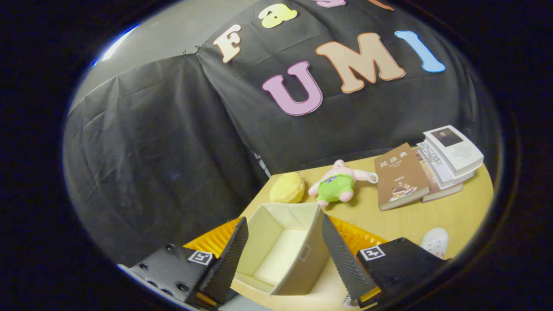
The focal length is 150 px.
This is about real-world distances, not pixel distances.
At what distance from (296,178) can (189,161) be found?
586 millimetres

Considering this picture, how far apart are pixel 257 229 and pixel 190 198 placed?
50.5cm

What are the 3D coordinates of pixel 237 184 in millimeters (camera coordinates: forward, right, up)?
(909, -252, -211)

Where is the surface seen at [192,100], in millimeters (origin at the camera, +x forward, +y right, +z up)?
(803, -552, 412)

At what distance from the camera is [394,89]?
448mm

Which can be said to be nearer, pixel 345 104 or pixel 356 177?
pixel 356 177

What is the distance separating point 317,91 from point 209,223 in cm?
100.1

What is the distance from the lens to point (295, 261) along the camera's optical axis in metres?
0.192

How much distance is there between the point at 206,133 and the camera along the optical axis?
842mm

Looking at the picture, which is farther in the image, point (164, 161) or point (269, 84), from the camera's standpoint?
point (269, 84)

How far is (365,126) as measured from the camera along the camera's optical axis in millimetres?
642

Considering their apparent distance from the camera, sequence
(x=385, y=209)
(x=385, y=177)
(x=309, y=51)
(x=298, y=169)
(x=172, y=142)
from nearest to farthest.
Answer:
(x=385, y=209)
(x=385, y=177)
(x=309, y=51)
(x=172, y=142)
(x=298, y=169)

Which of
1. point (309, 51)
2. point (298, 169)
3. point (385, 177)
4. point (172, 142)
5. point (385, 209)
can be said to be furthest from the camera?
point (298, 169)

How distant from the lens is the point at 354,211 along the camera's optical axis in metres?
0.398

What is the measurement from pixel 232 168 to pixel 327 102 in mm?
708

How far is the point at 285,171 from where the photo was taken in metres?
1.042

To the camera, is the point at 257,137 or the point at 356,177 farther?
the point at 257,137

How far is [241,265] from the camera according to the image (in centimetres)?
31.3

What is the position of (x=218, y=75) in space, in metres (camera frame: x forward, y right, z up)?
(0.875, -0.428, 0.667)

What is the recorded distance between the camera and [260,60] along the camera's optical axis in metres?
0.706

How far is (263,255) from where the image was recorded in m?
0.377

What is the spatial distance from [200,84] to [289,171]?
97.1 centimetres

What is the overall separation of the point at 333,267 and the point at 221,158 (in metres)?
0.847
